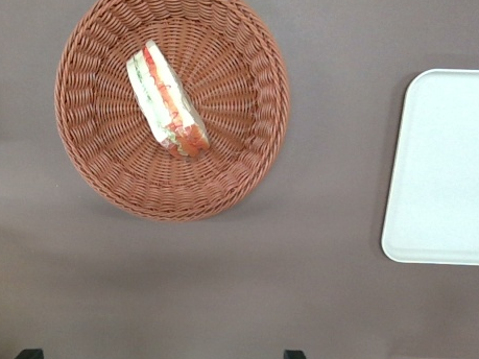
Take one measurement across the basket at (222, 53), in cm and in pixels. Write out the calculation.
Actual size ≈ 28.9 cm
Edges: (55, 98), (288, 98)
Apparent size = 288 - 55 = 233 px
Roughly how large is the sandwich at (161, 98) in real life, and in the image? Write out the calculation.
Actual size ≈ 14.9 cm
Edges: (136, 54), (194, 156)
Apparent size = √((194 - 136)² + (156 - 54)²) = 117 px
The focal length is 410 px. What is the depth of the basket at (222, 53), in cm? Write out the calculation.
Distance from the camera = focal length · actual size / apparent size = 410 · 28.9 / 233 = 50.9 cm
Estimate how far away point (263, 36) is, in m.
0.474
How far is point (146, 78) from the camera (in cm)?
47.9
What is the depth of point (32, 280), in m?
0.641
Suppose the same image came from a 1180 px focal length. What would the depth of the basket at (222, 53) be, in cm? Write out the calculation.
Distance from the camera = focal length · actual size / apparent size = 1180 · 28.9 / 233 = 146.4 cm
